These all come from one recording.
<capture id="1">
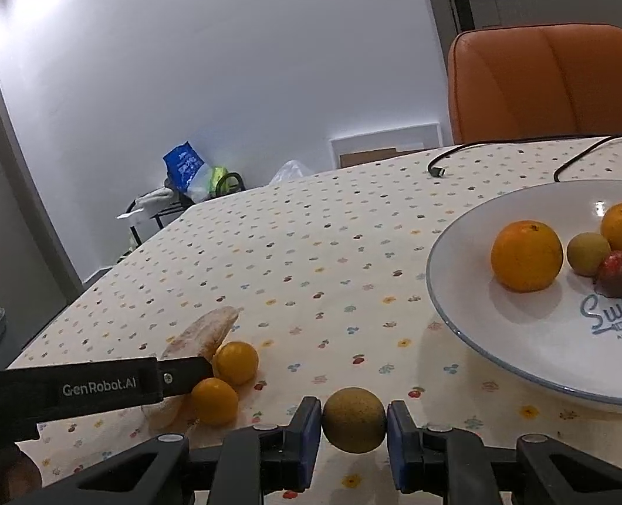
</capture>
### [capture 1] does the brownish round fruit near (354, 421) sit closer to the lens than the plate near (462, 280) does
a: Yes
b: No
a

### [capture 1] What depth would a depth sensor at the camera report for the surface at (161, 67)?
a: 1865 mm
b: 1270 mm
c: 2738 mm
a

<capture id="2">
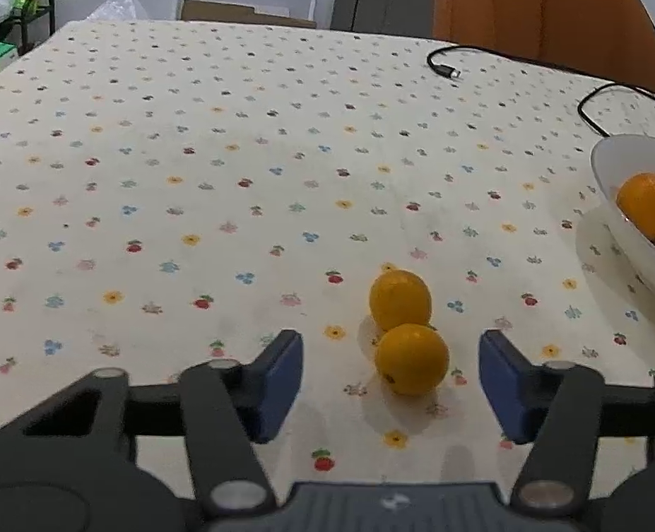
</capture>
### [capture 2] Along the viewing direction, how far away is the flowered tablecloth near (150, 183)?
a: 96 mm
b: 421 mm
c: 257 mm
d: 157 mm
c

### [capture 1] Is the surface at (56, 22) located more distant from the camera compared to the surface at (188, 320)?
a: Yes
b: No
a

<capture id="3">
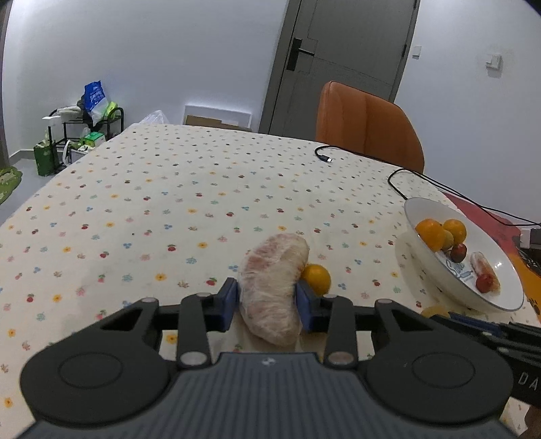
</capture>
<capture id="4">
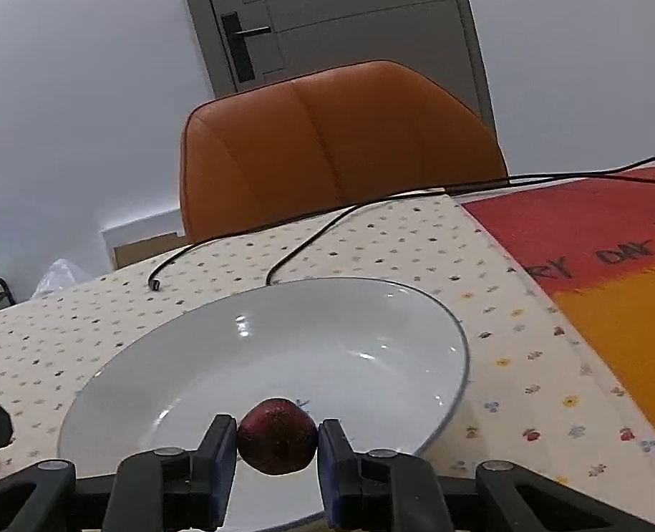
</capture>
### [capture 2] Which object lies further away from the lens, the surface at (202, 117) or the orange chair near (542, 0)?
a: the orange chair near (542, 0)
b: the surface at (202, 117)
a

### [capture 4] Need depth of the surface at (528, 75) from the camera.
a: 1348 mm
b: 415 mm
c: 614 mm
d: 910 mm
a

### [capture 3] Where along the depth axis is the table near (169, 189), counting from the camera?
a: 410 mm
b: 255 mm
b

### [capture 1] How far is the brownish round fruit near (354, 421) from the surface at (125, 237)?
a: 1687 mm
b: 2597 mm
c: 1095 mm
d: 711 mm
b

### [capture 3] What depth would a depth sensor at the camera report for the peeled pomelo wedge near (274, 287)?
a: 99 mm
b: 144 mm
b

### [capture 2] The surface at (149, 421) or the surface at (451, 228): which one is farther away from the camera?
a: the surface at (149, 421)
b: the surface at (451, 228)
b

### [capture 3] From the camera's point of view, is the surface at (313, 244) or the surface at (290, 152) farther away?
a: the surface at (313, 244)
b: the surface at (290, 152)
b

